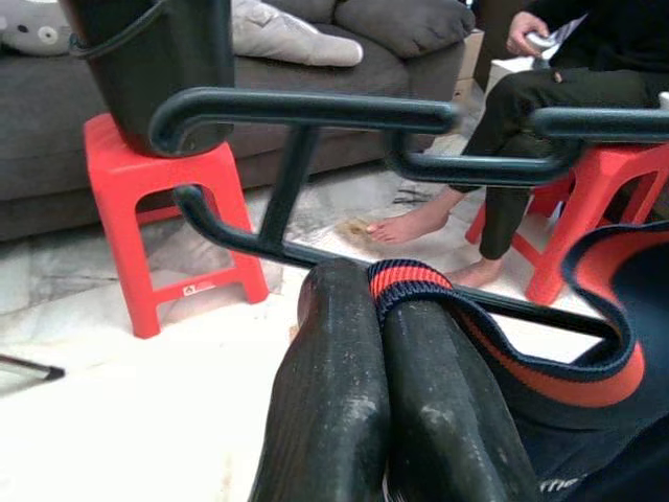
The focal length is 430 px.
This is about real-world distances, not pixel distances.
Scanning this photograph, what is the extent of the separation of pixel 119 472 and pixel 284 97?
0.90 meters

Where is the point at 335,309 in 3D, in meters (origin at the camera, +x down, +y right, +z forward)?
(0.010, -0.001, 0.068)

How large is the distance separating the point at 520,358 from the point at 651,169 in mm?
1152

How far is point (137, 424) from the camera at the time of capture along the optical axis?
83.8 centimetres

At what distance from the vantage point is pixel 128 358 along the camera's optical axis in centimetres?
94.4

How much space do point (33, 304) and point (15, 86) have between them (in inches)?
20.17

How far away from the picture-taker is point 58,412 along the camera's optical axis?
844 millimetres

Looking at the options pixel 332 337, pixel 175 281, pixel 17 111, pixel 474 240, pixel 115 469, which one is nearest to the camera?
pixel 332 337

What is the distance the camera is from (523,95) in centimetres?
83.4

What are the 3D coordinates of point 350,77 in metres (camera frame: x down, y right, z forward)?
(-0.518, 0.036, 1.269)

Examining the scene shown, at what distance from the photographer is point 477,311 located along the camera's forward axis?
7.7cm

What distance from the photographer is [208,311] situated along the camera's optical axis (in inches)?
41.55

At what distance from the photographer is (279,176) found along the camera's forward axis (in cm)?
11.2

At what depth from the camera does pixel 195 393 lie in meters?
0.90

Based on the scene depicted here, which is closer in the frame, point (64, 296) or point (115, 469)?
point (115, 469)

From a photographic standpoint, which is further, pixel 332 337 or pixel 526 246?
pixel 526 246

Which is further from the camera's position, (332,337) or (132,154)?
(132,154)

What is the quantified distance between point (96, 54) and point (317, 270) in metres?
0.77

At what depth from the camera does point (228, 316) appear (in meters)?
1.05

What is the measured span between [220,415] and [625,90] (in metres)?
1.05

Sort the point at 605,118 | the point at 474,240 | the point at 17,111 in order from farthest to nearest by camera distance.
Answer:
the point at 474,240 → the point at 17,111 → the point at 605,118

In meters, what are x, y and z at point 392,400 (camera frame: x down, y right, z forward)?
(0.021, 0.007, 0.058)

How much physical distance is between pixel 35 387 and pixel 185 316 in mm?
329
